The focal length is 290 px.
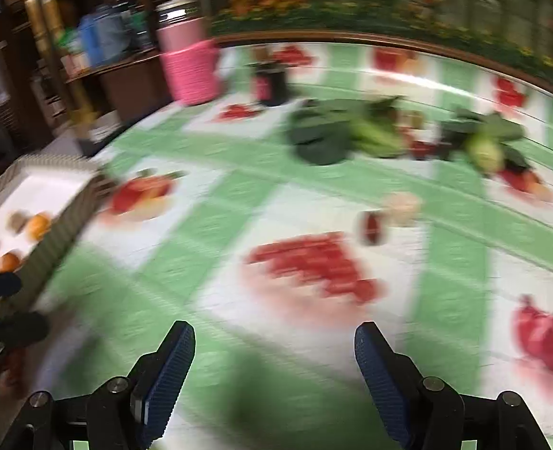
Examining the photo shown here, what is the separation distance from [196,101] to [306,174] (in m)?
0.277

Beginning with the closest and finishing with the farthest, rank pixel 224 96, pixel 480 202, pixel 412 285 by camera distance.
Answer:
pixel 412 285, pixel 480 202, pixel 224 96

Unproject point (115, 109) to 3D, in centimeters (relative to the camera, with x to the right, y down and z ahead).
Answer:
(-94.5, -70.8, 146.3)

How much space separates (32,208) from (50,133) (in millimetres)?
3765

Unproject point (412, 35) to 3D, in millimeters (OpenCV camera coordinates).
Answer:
(521, -749, 878)

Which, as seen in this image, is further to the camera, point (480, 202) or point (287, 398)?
point (480, 202)

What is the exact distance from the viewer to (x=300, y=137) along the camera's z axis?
30.7cm

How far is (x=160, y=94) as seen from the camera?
4.302 ft

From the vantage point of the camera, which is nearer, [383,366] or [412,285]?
[383,366]

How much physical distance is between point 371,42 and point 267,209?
99.6 cm

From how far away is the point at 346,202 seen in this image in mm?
241

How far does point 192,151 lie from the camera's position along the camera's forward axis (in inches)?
13.05

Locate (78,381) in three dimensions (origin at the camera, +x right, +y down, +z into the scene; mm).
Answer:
(-137, 104, 146)

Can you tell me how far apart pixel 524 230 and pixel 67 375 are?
1.303 ft

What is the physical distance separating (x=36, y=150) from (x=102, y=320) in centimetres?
395.3

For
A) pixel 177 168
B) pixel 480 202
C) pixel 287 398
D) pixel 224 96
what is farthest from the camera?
pixel 224 96

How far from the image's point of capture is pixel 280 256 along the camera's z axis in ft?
0.685

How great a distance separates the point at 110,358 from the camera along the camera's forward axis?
16.0 centimetres

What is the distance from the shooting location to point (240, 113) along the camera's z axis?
1.301 ft

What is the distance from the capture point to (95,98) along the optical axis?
165.7 cm

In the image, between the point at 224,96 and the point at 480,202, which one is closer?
the point at 480,202

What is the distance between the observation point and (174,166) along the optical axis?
31.4 cm

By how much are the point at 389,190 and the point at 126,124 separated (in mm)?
410
